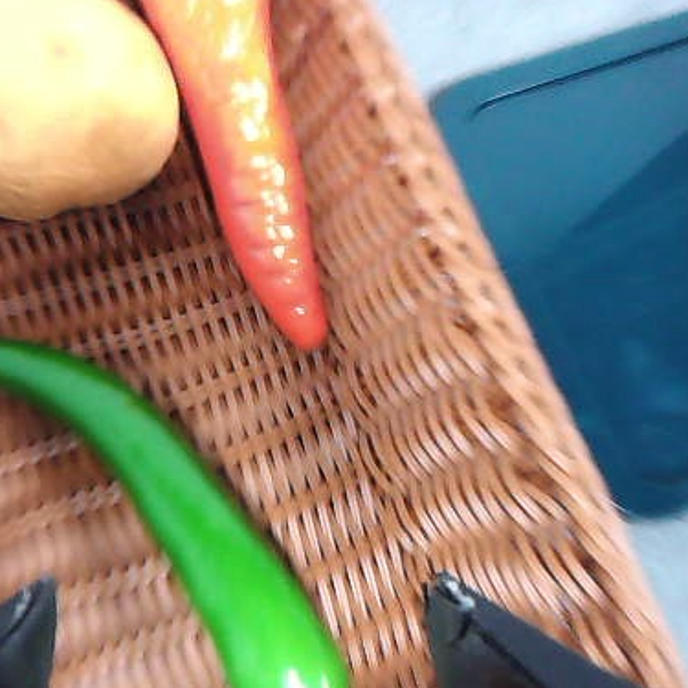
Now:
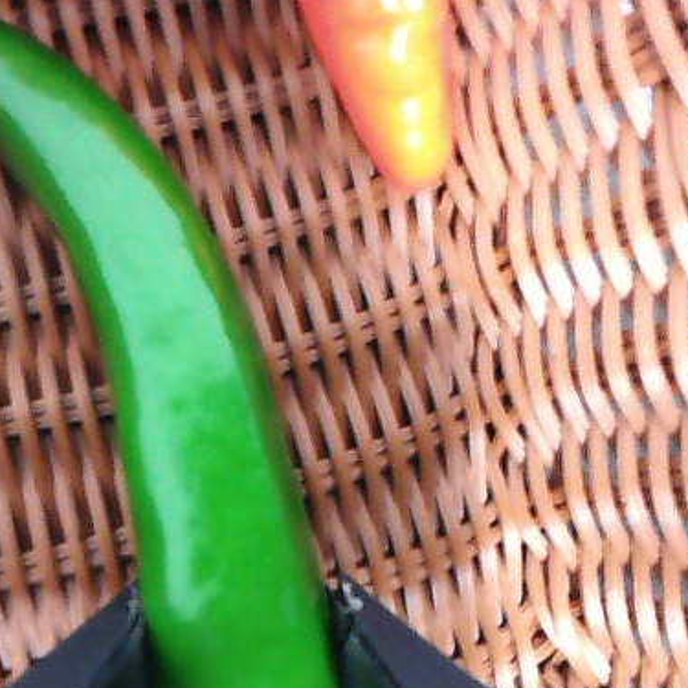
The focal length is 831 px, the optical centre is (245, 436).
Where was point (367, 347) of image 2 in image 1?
[295, 439]
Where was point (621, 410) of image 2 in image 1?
[430, 455]
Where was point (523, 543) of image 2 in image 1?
[400, 545]
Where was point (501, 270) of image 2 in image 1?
[362, 389]
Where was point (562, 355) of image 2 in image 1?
[399, 432]
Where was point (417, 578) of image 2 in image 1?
[339, 571]
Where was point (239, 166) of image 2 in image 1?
[212, 346]
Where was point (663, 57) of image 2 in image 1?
[413, 279]
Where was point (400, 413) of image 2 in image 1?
[319, 476]
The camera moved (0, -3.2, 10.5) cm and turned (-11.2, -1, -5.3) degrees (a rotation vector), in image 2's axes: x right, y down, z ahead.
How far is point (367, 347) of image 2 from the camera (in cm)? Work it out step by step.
Same point in image 1: (295, 439)
Lens distortion: small
Without the rotation = (295, 439) rotated by (11.2, 1, 5.3) degrees = (318, 280)
Parallax in y = 280 − 347 = -67 px
Pixels from centre = 280 − 436 = -156 px
Depth = (focal length × move down − pixels from centre × move ahead) ÷ parallax = (831 × (-3.2) − (-156) × 10.5) ÷ (-67) = (-2659.2 − (-1638)) ÷ (-67) = -1021.2 ÷ (-67) = 15.2 cm
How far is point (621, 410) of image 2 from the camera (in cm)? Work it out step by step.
Same point in image 1: (430, 455)
Lens distortion: small
Without the rotation = (430, 455) rotated by (11.2, 1, 5.3) degrees = (453, 309)
Parallax in x = 453 − 621 = -168 px
Pixels from centre = 453 − 245 = 208 px
Depth = (focal length × move right − pixels from centre × move ahead) ÷ parallax = (831 × 0 − 208 × 10.5) ÷ (-168) = (0 − 2184) ÷ (-168) = -2184 ÷ (-168) = 13.0 cm
